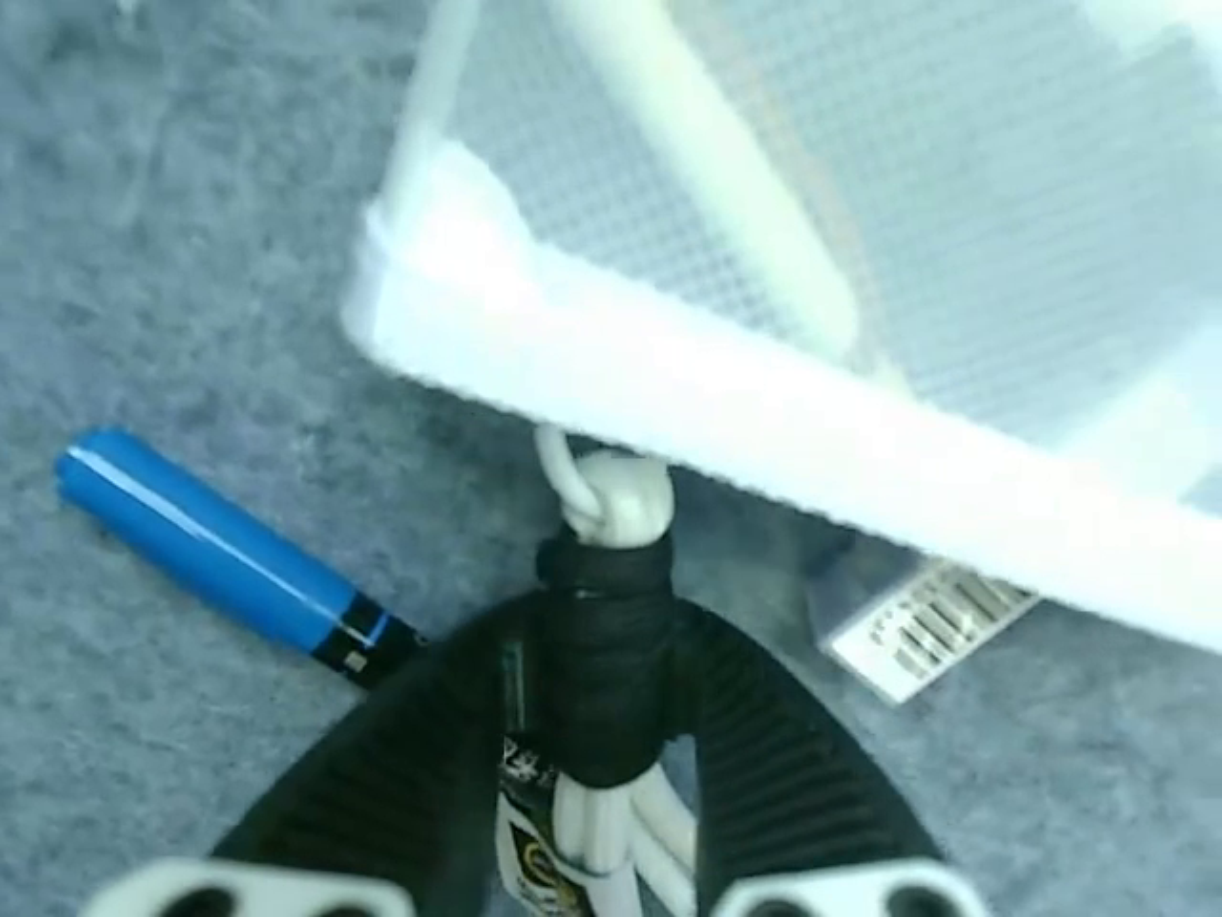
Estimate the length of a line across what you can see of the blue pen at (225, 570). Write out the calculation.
True size ≈ 1.2 cm
Endpoints: (206, 600), (258, 522)
Size in the image = √((258 - 206)² + (600 - 522)²) = 94 px
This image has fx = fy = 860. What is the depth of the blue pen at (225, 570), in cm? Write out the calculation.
Distance from the camera = focal length × true size / size in the image = 860 × 1.2 / 94 = 11.0 cm
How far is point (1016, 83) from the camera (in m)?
0.10
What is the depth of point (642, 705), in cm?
10.7
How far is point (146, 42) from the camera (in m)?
0.10
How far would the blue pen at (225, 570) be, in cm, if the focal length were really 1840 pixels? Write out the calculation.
Distance from the camera = focal length × true size / size in the image = 1840 × 1.2 / 94 = 23.5 cm
